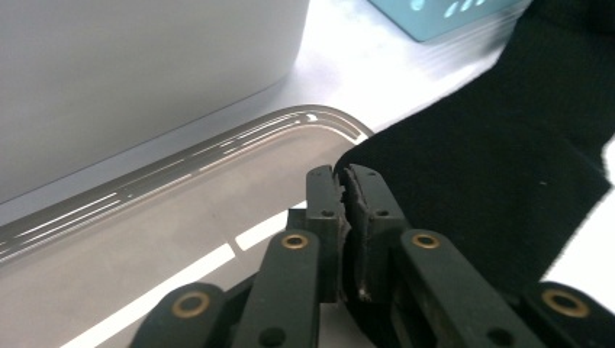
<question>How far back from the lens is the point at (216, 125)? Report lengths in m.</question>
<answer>0.145 metres.</answer>
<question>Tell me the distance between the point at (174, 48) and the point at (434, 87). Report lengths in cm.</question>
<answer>13.9 centimetres.</answer>
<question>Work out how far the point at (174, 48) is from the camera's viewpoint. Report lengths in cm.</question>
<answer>10.4 centimetres.</answer>
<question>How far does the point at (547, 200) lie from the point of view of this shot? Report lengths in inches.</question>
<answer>5.0 inches.</answer>
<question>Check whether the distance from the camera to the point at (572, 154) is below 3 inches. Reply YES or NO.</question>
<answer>NO.</answer>
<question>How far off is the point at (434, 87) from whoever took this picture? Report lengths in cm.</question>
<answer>17.9 centimetres.</answer>
